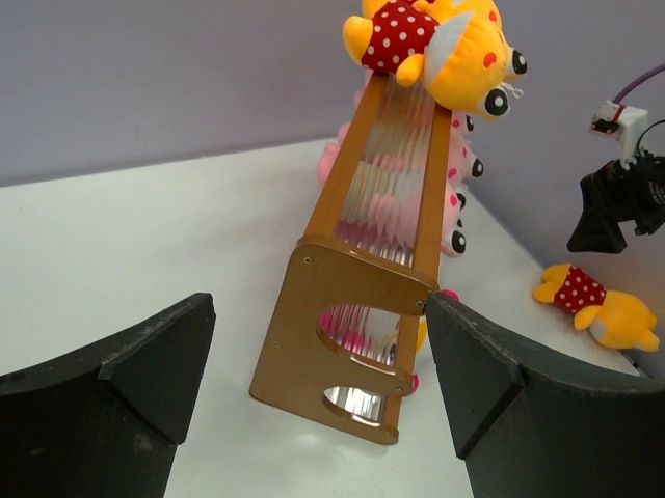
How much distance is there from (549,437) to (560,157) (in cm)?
83.3

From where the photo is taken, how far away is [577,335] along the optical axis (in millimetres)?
717

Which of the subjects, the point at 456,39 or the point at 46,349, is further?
the point at 46,349

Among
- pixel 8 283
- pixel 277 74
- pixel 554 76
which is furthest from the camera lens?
pixel 554 76

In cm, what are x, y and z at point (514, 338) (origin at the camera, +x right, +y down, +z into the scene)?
(4.3, 2.0, 9.7)

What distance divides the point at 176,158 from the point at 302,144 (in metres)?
0.254

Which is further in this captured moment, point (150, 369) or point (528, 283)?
point (528, 283)

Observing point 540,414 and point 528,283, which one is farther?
point 528,283

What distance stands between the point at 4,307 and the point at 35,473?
1.770 feet

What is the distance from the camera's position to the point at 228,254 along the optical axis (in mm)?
616

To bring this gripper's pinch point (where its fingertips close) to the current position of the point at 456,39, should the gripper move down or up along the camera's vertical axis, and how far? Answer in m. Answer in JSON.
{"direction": "up", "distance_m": 0.240}

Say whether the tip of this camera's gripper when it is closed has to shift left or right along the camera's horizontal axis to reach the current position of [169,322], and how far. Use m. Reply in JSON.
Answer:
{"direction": "left", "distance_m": 0.040}

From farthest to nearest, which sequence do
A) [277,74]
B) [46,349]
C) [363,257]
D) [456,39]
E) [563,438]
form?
[277,74] → [46,349] → [456,39] → [363,257] → [563,438]

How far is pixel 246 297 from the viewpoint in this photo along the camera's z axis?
579 mm

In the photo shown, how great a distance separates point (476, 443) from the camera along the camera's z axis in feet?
0.330

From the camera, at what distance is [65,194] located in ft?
1.968

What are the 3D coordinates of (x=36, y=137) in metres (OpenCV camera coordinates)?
(-0.414, -0.163, 0.557)

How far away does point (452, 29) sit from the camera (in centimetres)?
42.5

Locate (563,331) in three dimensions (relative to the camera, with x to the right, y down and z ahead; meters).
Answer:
(0.405, 0.136, 0.715)

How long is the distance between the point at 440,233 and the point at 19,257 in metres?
0.530

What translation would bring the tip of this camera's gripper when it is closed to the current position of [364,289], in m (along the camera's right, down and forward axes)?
(0.027, 0.009, 0.145)

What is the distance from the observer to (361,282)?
290mm

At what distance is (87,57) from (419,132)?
0.432m

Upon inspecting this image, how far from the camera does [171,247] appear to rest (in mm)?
596

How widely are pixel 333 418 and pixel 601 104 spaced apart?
67.7cm

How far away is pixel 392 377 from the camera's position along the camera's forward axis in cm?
37.9

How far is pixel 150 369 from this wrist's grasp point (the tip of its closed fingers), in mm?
65
